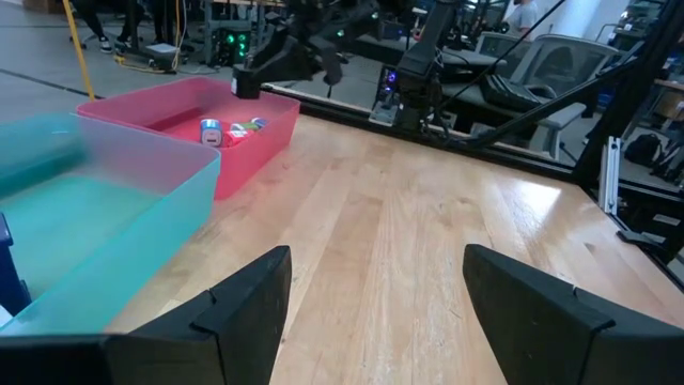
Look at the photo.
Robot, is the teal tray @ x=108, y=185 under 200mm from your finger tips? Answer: No.
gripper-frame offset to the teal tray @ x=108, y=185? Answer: 273mm to the left, 63mm down and 265mm forward.
